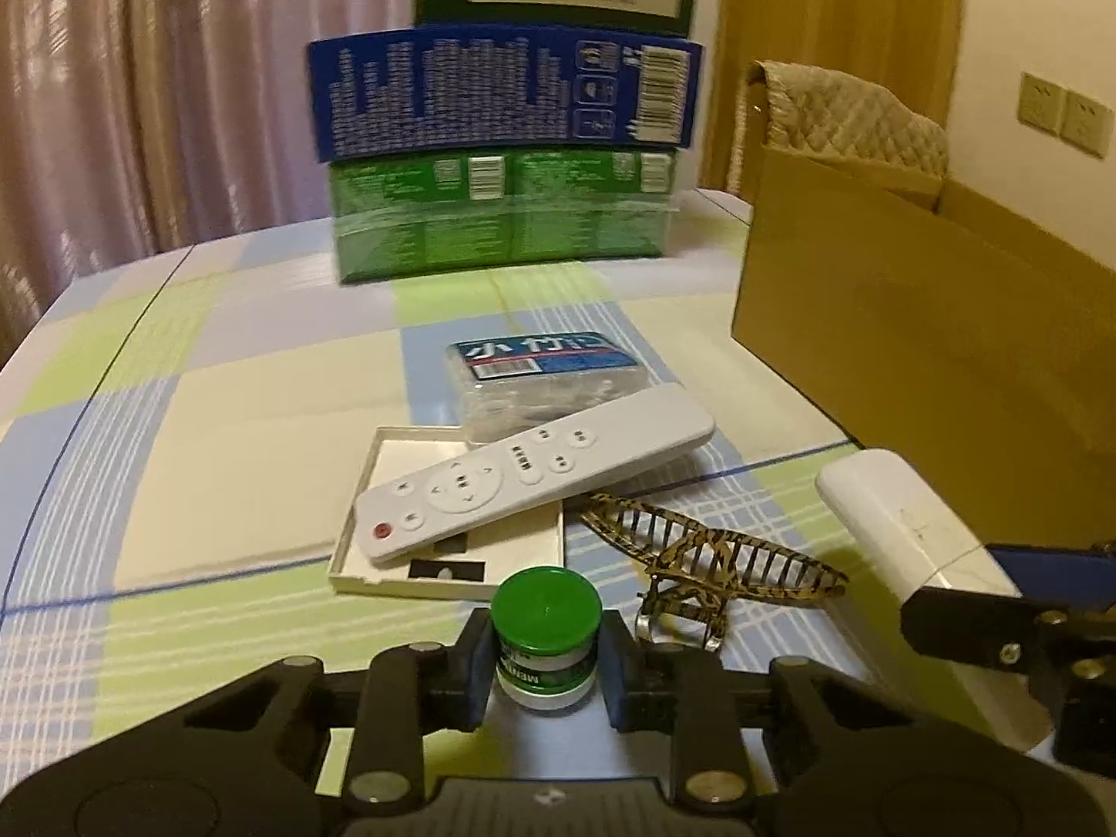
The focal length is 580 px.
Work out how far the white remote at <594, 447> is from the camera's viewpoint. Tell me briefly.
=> I'd say 0.221 m.
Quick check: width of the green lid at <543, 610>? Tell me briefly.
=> Roughly 0.028 m.
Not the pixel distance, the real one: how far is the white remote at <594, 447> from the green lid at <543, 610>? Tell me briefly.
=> They're about 0.091 m apart.
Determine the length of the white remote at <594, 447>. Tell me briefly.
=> Looks like 0.146 m.
